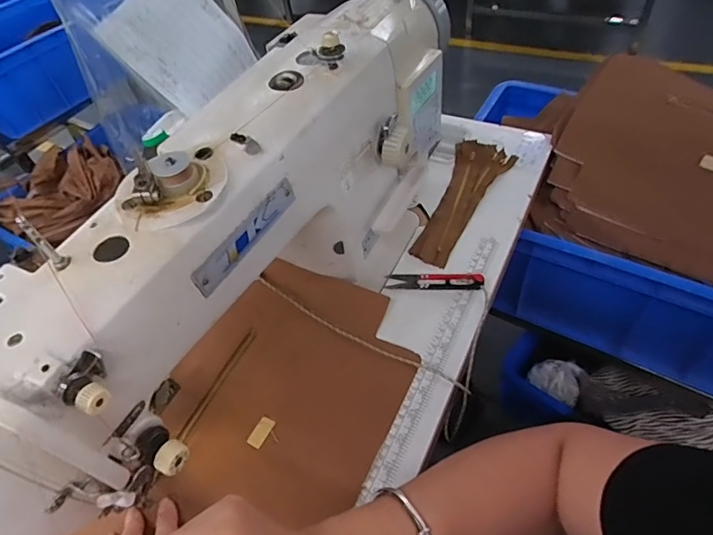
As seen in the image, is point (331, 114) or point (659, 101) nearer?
point (331, 114)

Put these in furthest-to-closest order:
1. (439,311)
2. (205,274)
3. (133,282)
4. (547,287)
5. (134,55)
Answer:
(547,287) → (134,55) → (439,311) → (205,274) → (133,282)

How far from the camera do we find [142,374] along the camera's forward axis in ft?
0.958

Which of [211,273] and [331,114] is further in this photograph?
[331,114]

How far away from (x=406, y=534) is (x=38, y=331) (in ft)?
0.810

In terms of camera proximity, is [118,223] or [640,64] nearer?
[118,223]

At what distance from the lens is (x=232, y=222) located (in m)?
0.322

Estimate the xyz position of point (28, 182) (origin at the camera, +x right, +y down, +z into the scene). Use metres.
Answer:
(-0.855, -0.222, 1.224)

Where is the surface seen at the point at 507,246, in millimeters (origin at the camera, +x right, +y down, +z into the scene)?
(172, -24, 536)

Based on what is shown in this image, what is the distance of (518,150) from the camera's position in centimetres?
61.5

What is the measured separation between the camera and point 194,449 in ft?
1.373

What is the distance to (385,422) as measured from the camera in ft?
1.402

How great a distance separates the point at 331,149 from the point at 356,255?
0.144 metres

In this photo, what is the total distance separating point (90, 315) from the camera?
0.262 metres

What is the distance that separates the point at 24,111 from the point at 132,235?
1.209 m

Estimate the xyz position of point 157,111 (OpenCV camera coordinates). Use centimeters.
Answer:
(-25.2, -19.7, 59.4)

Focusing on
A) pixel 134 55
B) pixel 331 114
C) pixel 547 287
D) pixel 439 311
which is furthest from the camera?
pixel 547 287

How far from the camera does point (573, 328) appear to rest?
0.710 meters

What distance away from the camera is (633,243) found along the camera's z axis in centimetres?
62.1

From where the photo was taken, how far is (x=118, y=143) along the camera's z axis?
1.856 ft

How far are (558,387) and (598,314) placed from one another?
0.882 feet

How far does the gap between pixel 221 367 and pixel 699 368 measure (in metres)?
0.618

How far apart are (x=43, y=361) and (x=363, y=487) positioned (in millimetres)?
263
